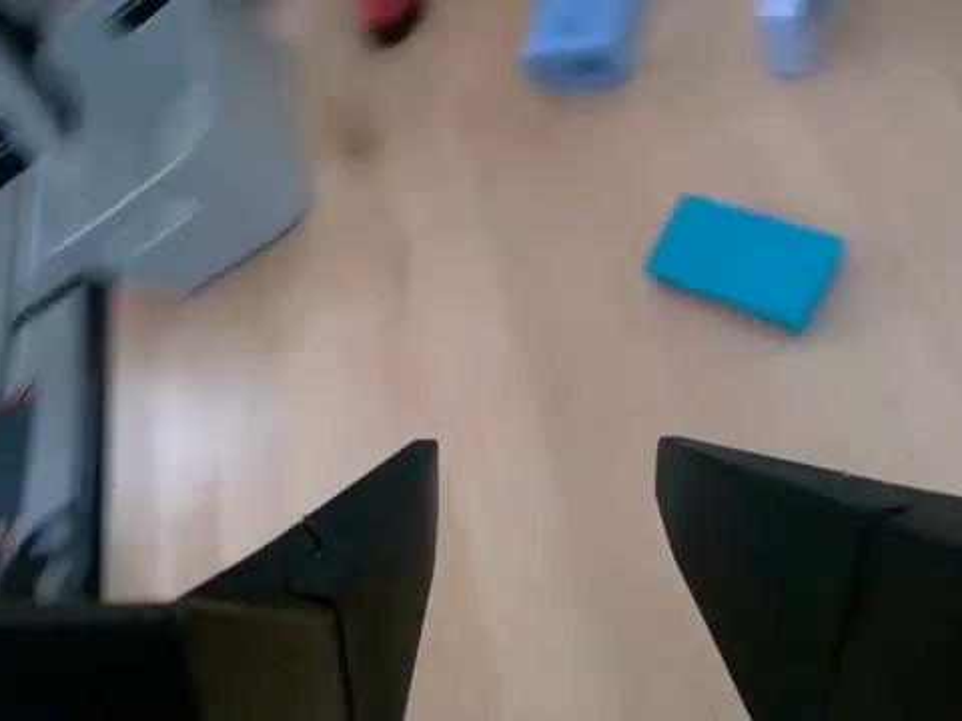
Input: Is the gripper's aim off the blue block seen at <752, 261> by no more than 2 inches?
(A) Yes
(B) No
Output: B
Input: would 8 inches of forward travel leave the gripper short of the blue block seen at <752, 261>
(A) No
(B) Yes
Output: A
